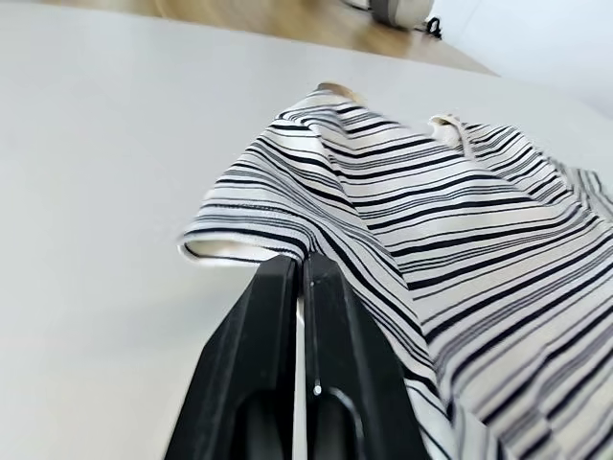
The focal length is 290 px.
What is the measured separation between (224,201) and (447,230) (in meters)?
0.130

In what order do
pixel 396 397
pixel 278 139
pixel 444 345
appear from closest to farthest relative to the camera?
pixel 396 397 → pixel 444 345 → pixel 278 139

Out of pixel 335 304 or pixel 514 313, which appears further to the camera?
pixel 514 313

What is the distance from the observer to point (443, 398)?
4.36 inches

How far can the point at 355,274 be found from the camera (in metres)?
0.121

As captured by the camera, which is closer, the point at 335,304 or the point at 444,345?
the point at 335,304

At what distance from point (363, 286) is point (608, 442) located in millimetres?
122

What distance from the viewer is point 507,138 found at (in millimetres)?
288

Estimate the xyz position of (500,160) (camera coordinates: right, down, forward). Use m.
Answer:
(0.177, -0.079, 0.268)

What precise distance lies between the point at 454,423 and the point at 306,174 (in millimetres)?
129

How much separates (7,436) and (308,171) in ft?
0.493

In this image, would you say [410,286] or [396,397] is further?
[410,286]

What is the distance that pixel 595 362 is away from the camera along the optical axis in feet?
0.468

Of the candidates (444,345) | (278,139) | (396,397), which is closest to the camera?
(396,397)

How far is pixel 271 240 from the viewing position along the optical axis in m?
0.109

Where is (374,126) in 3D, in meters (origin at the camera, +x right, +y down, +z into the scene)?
(0.048, -0.087, 0.209)

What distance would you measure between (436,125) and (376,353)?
27.2 centimetres

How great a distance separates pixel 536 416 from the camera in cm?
11.7

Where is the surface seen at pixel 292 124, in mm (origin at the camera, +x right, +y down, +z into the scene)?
(-10, -78, 185)

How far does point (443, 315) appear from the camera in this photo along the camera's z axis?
0.136 metres

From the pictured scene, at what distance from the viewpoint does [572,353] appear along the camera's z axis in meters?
0.142

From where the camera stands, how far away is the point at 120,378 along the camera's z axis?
0.301 ft

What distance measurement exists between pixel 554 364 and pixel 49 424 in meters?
0.195
